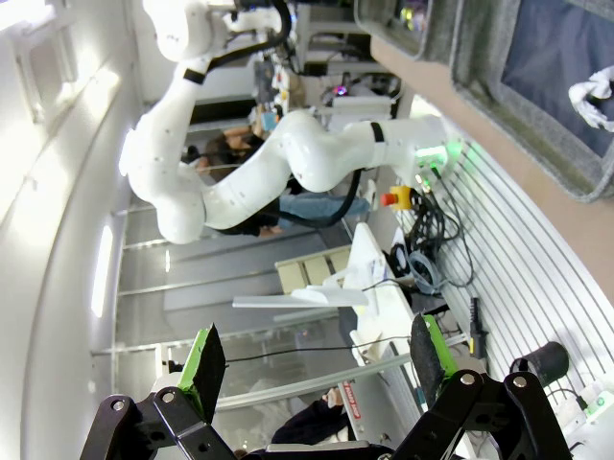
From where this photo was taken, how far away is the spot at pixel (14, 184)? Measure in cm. 155.2 centimetres
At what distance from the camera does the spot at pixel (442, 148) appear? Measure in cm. 79.8 centimetres
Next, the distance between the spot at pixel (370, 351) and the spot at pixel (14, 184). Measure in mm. 2099 millimetres
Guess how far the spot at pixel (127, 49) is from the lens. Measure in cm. 401.7 centimetres
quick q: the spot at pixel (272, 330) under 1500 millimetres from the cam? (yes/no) no
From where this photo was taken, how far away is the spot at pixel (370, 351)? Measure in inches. 44.4 inches
